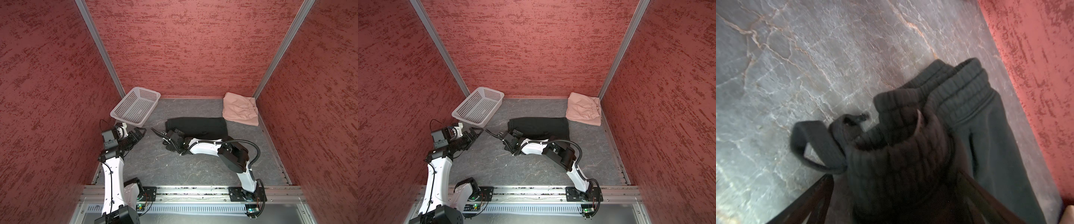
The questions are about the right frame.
> Quick sanity check: is the waistband seen at (958, 87) closer than 0.3 meters to the end effector tips?
Yes.
